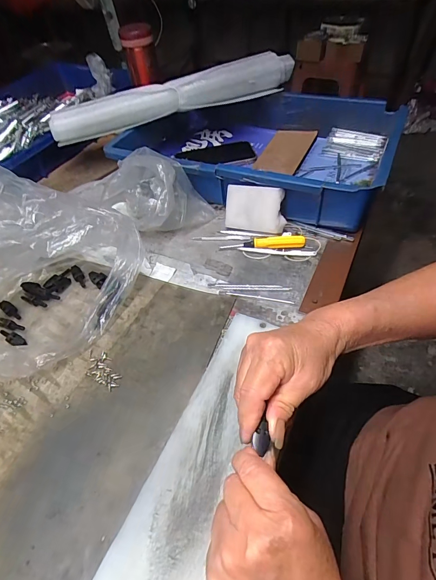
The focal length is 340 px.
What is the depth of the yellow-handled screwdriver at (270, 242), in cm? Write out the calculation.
Edge pixels: (243, 243), (306, 241)
Real size parallel to the image plane ≈ 8.7 cm
Size in the image = √((306 - 243)² + (243 - 241)²) = 63 px
Depth = focal length × real size / size in the image = 340 × 8.7 / 63 = 47.0 cm
